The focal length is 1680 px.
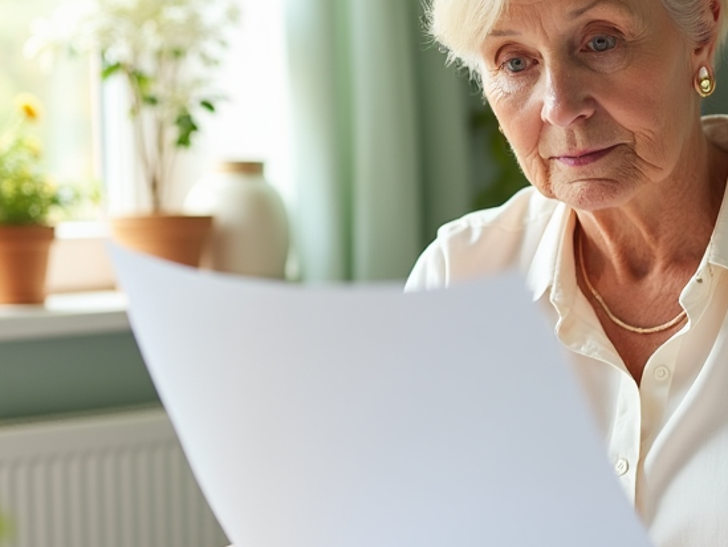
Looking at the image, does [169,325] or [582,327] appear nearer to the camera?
[169,325]

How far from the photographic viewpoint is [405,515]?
37.7 inches

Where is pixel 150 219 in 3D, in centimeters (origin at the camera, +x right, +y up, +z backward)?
(-36, 9, -285)

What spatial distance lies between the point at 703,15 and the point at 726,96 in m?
2.26

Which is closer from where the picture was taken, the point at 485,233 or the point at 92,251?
the point at 485,233

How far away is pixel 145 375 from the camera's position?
304cm

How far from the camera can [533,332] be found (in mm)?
824

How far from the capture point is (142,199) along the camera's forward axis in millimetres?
3260

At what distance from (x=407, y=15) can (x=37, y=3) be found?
681mm

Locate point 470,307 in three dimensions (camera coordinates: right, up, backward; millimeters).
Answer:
(53, -17, -832)

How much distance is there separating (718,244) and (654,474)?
8.4 inches

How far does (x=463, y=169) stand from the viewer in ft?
10.5

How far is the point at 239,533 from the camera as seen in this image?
1.07 metres

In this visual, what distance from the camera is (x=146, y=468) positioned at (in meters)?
2.83

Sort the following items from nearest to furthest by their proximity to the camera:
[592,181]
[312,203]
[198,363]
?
[198,363]
[592,181]
[312,203]

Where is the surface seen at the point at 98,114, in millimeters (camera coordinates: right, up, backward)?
(-505, 302, -3224)

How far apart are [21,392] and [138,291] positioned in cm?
185

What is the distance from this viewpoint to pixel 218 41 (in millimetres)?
2953

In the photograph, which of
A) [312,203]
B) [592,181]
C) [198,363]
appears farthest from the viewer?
[312,203]

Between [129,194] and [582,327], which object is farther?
[129,194]

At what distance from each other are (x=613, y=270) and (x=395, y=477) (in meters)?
0.77

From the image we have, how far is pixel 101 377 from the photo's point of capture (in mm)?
2915

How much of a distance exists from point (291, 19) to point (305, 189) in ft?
1.01
